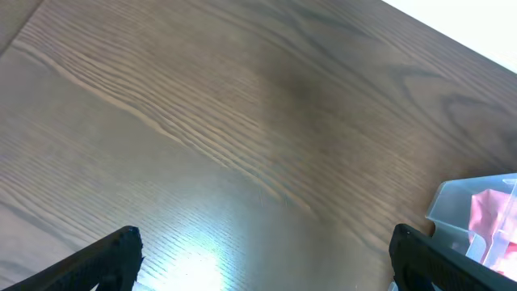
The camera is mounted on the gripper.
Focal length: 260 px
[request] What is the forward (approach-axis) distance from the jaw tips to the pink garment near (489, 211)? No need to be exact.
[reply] 0.18 m
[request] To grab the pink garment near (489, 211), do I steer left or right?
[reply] right
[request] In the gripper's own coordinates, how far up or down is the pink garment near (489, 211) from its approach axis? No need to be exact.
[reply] 0.14 m down
